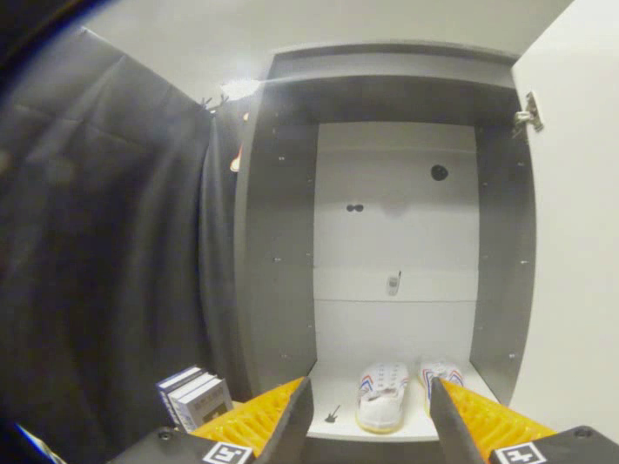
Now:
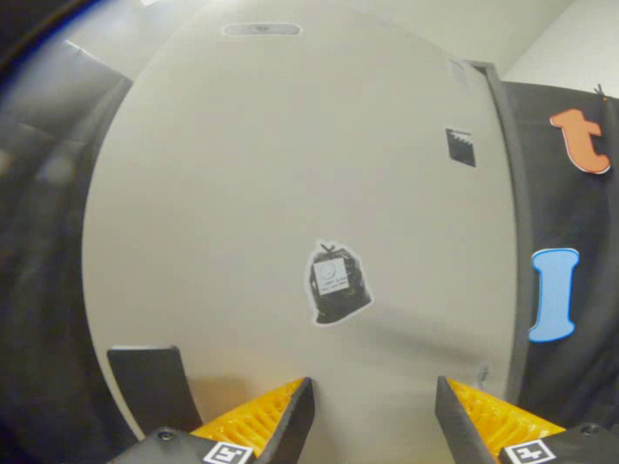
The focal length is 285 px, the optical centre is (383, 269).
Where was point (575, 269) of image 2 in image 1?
hidden
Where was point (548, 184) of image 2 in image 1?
hidden
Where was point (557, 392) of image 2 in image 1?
hidden
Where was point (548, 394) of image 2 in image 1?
hidden
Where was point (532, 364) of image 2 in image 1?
hidden
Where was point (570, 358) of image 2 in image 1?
hidden
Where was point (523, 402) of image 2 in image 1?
hidden
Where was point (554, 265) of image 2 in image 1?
hidden
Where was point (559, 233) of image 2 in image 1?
hidden
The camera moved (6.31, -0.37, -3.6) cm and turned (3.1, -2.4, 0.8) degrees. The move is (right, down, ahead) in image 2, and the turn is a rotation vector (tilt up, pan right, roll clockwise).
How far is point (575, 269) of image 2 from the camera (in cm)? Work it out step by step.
Same point in image 1: hidden, so can't triangulate
Estimated depth ≈ 67.6 cm
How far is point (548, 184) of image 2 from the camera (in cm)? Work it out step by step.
Same point in image 1: hidden, so can't triangulate
Estimated depth ≈ 68.2 cm
